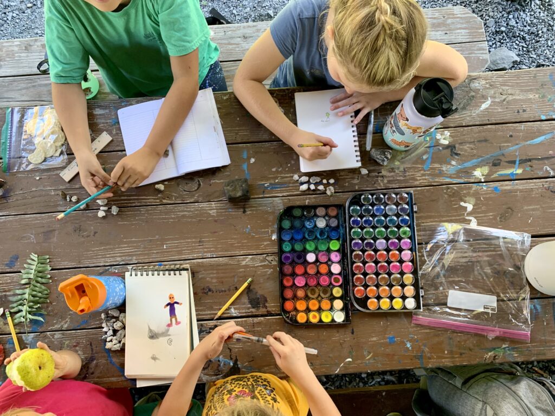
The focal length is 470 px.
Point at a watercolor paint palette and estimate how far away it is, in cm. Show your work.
Location: (313, 265)
Edge pixels: (309, 206), (317, 324)
Size in the image = √((317 − 309)² + (324 − 206)²) = 118 px
Real size ≈ 23.7 cm
Depth = focal length × real size / size in the image = 470 × 23.7 / 118 = 94.4 cm
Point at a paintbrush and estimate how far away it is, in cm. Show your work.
Location: (265, 341)
Edge pixels: (233, 334), (317, 352)
Size in the image = √((317 − 233)² + (352 − 334)²) = 86 px
Real size ≈ 16.4 cm
Depth = focal length × real size / size in the image = 470 × 16.4 / 86 = 89.6 cm
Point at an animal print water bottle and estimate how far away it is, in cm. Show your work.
Location: (419, 113)
Edge pixels: (388, 144), (448, 83)
Size in the image = √((448 − 388)² + (144 − 83)²) = 86 px
Real size ≈ 15.6 cm
Depth = focal length × real size / size in the image = 470 × 15.6 / 86 = 85.3 cm
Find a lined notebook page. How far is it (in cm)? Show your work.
Location: (186, 140)
Edge pixels: (121, 127), (224, 143)
Size in the image = √((224 − 121)² + (143 − 127)²) = 104 px
Real size ≈ 22.5 cm
Depth = focal length × real size / size in the image = 470 × 22.5 / 104 = 101.7 cm
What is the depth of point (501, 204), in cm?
97.6
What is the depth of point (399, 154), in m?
1.004
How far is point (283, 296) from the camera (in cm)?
94.5
